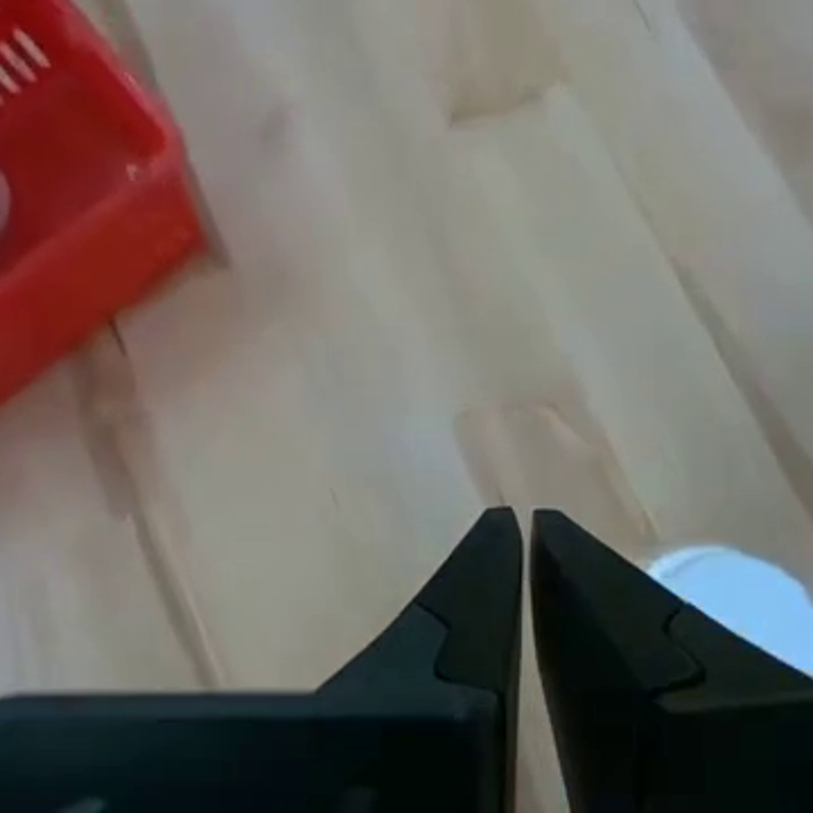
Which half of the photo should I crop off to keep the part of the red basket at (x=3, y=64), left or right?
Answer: right
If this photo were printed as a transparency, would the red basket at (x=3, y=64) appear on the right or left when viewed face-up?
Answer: left
